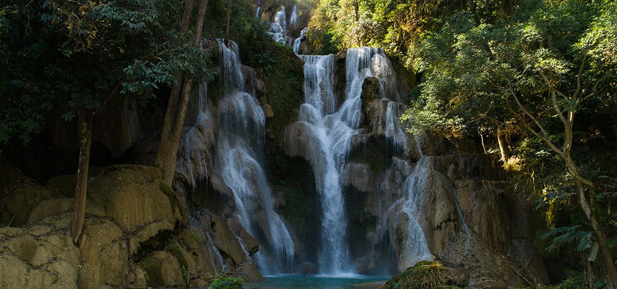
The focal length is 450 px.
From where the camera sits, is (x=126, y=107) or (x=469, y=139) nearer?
(x=126, y=107)

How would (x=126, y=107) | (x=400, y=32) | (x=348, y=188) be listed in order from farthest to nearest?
(x=400, y=32) → (x=348, y=188) → (x=126, y=107)

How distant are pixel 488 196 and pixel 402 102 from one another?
325 inches

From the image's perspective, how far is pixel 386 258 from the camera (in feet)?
60.4

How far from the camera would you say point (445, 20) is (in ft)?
81.5

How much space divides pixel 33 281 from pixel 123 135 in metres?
7.55

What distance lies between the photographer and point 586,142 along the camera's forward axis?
645 inches

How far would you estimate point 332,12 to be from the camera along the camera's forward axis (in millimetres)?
31500

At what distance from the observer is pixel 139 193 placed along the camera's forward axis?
12.8 m

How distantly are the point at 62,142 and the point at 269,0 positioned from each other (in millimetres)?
29163

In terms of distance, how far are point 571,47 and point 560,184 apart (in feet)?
14.8

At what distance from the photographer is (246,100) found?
21859 mm

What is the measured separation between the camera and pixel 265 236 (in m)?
18.3

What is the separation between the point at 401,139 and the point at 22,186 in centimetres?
1471

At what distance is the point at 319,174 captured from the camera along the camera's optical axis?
2069cm

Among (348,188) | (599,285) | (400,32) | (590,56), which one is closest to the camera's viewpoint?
(599,285)

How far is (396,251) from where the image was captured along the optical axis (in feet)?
58.4

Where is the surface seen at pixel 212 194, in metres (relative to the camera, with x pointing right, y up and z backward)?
(-3.72, -1.95, -17.42)

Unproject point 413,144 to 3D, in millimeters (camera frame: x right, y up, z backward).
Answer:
(4805, -12, -20500)

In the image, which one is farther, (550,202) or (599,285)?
(550,202)

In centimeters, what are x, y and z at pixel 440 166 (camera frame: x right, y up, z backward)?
(565, -94, -1916)

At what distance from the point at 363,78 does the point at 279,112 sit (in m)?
5.27

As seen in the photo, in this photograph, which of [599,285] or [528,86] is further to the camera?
[528,86]
